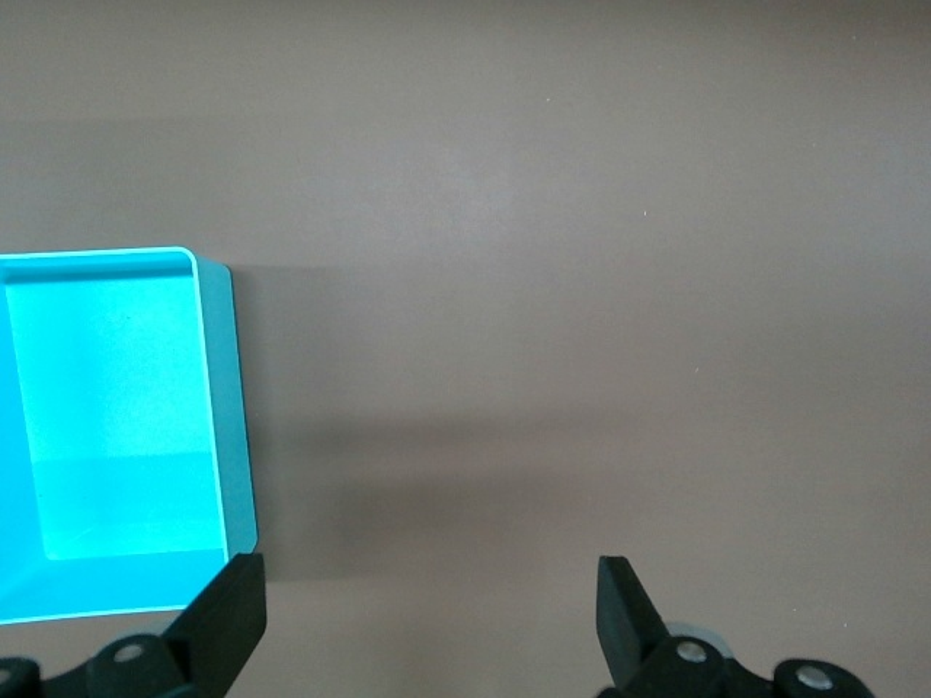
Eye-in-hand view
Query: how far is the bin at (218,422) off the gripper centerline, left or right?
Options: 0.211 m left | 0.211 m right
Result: 0.211 m left
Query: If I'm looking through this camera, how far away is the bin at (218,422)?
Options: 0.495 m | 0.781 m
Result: 0.495 m
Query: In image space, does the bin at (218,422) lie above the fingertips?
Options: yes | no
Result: yes
